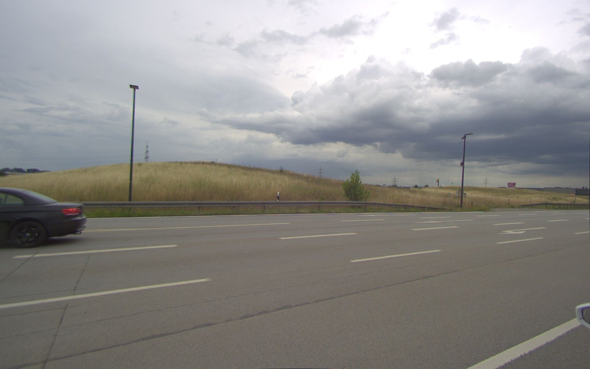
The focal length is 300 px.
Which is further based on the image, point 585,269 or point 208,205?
point 208,205

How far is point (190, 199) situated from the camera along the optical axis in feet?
70.3

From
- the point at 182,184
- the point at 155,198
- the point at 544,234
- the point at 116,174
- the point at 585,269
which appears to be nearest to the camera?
the point at 585,269

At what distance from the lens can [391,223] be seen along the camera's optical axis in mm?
13442

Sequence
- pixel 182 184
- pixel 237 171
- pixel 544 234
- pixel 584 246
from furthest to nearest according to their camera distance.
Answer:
pixel 237 171 > pixel 182 184 > pixel 544 234 > pixel 584 246

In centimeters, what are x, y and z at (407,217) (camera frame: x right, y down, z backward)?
(596, 162, -1645)

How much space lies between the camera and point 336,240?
8671mm

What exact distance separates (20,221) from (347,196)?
71.0 ft

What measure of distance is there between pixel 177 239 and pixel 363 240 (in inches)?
206

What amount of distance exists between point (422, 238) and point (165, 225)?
8886 millimetres

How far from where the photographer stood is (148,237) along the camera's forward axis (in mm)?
8536

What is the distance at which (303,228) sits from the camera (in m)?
11.1

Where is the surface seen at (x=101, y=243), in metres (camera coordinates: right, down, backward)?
(-4.90, 1.36, -7.57)

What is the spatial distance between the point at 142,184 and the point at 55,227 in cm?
1693

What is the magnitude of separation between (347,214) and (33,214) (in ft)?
46.3

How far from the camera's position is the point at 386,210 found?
22.3 m

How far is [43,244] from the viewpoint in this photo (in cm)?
725

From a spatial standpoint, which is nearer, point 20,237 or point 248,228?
point 20,237

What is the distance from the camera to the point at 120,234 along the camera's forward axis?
892 cm

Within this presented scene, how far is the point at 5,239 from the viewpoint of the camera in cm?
763

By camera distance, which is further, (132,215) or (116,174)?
(116,174)

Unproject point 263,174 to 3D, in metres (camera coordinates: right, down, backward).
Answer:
(-3.81, -1.28, -33.81)

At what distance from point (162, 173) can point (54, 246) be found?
2297 centimetres
